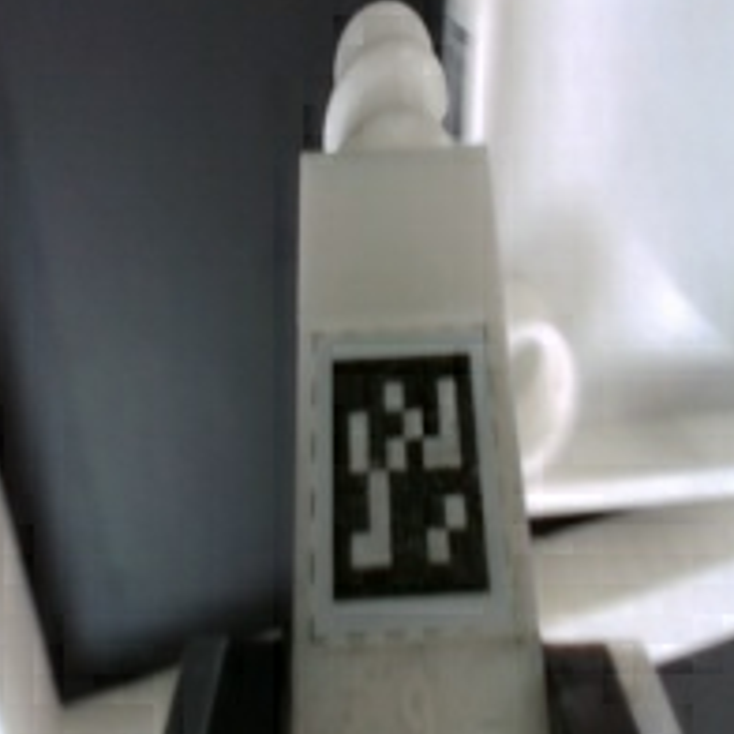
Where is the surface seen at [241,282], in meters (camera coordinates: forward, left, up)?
(0.209, 0.044, 0.017)

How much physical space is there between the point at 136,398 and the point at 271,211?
6.4 centimetres

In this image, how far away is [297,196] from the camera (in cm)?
20.4

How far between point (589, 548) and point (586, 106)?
3.83 inches

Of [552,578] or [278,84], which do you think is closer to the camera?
[278,84]

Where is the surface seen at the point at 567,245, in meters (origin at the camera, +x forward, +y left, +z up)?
(0.212, -0.072, 0.025)

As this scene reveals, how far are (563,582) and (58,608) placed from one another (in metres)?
0.20

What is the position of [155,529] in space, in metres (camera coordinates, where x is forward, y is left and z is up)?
(0.230, 0.082, -0.035)

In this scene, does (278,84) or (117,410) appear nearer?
(278,84)

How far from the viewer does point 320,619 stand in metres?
0.07

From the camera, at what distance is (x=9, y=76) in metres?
0.19

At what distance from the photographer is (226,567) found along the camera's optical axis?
0.774 feet

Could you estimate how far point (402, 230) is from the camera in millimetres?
85

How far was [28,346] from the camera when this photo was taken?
0.687ft

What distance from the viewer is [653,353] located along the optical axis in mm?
224

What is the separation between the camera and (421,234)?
85 millimetres

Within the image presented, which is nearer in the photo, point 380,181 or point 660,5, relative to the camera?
point 380,181

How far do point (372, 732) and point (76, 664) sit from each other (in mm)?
214

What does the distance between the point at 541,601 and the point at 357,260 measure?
17.0cm

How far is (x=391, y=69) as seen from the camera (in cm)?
9.9

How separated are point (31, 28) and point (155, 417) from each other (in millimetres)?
82

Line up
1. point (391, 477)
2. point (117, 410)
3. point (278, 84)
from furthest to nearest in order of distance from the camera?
point (117, 410) → point (278, 84) → point (391, 477)

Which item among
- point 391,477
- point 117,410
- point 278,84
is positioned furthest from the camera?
point 117,410
